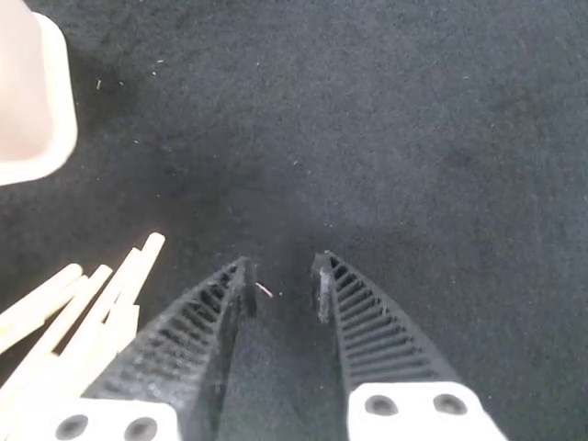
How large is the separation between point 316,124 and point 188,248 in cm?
7.1

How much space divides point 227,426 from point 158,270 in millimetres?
60

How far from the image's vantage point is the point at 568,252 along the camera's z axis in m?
0.160

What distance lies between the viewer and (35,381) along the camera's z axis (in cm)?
14.1

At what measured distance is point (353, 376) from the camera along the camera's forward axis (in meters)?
0.092

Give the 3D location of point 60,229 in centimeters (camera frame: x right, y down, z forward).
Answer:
(-9.2, 0.3, 15.7)

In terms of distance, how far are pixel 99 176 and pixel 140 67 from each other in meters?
0.049

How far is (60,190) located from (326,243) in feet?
0.344

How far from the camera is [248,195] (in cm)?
16.2

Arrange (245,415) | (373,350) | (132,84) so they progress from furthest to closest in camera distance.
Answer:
(132,84)
(245,415)
(373,350)

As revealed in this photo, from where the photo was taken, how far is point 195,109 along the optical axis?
0.169 metres

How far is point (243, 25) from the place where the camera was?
178 mm

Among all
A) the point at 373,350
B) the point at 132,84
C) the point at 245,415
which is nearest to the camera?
the point at 373,350

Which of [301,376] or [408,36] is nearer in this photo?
[301,376]

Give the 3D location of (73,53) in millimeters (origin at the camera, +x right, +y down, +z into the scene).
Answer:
(-95, -70, 174)

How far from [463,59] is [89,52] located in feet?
0.517

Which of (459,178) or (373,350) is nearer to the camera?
(373,350)

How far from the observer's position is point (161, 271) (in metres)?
0.155

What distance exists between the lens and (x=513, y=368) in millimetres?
150

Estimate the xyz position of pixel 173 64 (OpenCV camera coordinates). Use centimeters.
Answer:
(-5.4, -6.5, 17.3)

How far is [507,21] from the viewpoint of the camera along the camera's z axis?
18.1 cm

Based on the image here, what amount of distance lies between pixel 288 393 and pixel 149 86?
0.132 meters

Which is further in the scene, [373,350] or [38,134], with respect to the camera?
[38,134]
